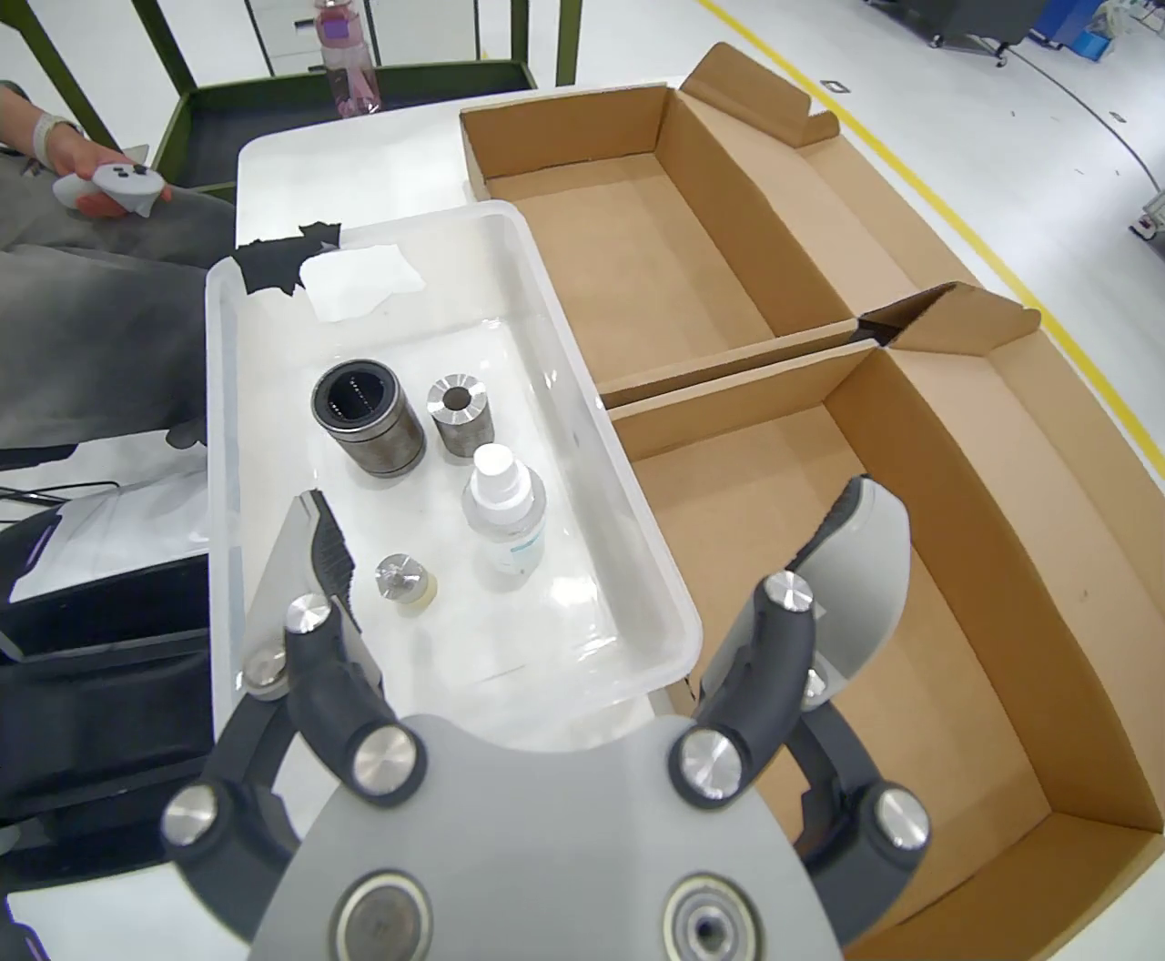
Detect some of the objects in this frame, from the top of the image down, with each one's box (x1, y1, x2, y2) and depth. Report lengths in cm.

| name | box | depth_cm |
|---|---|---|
| pink water bottle | [315, 0, 381, 117] | 62.2 |
| brown cardboard box | [461, 45, 973, 408] | 39.8 |
| white plastic bin | [207, 201, 702, 741] | 27.5 |
| silver metal cylinder | [312, 359, 426, 478] | 28.6 |
| silver metal cylinder | [427, 373, 495, 458] | 28.9 |
| clear spray bottle | [462, 443, 547, 575] | 19.1 |
| small metal knob | [764, 571, 813, 612] | 8.2 |
| small metal knob | [352, 724, 418, 797] | 5.6 |
| small metal knob | [680, 728, 743, 801] | 5.5 |
| small metal knob | [161, 783, 218, 847] | 6.1 |
| small metal knob | [875, 787, 930, 851] | 6.2 |

